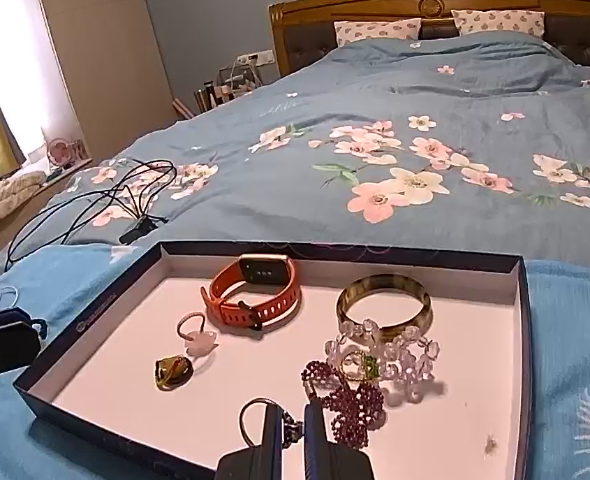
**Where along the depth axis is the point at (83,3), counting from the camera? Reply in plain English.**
From where the picture was taken, the point at (83,3) is about 213.4cm away.

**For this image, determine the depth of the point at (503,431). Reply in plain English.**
Measured from the camera, the point at (503,431) is 17.7cm away.

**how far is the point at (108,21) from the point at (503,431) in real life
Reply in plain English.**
The distance from the point at (503,431) to the point at (108,21) is 293.6cm.

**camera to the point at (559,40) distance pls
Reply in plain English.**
The camera sees the point at (559,40) at a depth of 156.6cm.

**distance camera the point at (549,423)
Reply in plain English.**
The image puts the point at (549,423) at a depth of 17.4cm.

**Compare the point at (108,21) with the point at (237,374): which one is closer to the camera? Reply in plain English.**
Of the point at (108,21) and the point at (237,374), the shallower in depth is the point at (237,374).

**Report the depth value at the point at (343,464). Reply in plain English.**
From the look of it, the point at (343,464) is 8.6cm from the camera.

